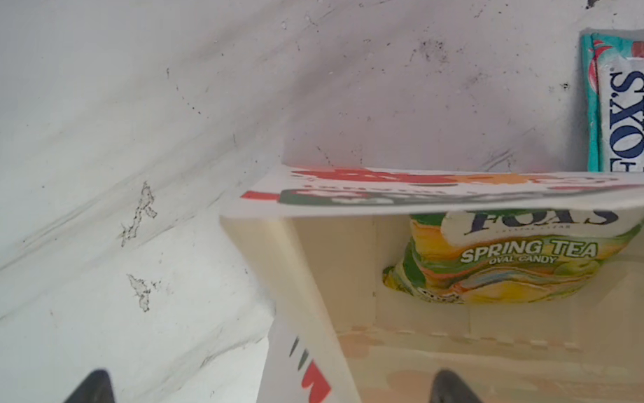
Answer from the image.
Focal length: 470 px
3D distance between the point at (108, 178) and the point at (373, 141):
204 millimetres.
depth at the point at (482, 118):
361 millimetres.
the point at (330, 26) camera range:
354 millimetres.
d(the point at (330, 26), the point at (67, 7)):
211 millimetres.
